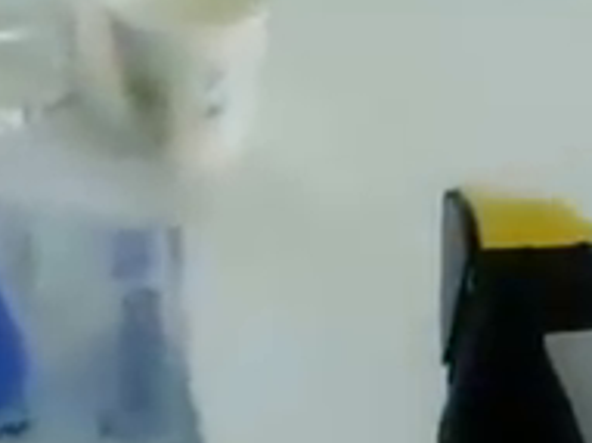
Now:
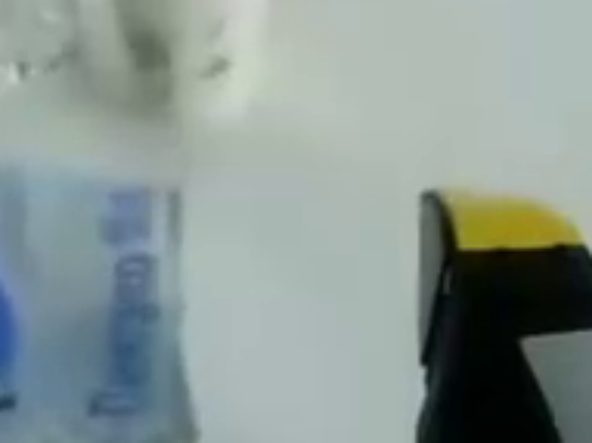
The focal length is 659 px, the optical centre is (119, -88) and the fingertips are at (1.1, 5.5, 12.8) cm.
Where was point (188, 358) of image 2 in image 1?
[195, 384]
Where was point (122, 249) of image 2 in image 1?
[128, 283]
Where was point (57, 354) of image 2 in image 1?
[69, 382]
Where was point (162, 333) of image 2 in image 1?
[170, 360]
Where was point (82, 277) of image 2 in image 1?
[90, 310]
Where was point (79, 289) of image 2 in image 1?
[88, 321]
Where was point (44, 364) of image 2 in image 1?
[57, 391]
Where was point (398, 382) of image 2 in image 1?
[393, 402]
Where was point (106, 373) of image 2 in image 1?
[117, 399]
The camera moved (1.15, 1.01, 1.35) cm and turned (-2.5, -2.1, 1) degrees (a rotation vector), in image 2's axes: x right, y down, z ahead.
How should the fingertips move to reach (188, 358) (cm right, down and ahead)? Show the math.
Same point in image 1: (195, 384)
Lens distortion: too large to triangulate
Depth by eye: about 16.8 cm
Right of the camera: about 2.1 cm
Down from the camera: about 13.7 cm
Offset = (right, down, depth) - fingertips = (2.1, 13.7, 16.8) - (1.1, 5.5, 12.8) = (1.0, 8.2, 4.0) cm
Between the fingers? no
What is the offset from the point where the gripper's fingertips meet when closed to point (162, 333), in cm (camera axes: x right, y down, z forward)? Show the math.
Same point in image 1: (170, 360)
Lens distortion: too large to triangulate
Depth by eye: about 15.2 cm
Right of the camera: about 1.2 cm
Down from the camera: about 11.4 cm
Offset = (right, down, depth) - fingertips = (1.2, 11.4, 15.2) - (1.1, 5.5, 12.8) = (0.1, 5.9, 2.4) cm
Between the fingers? no
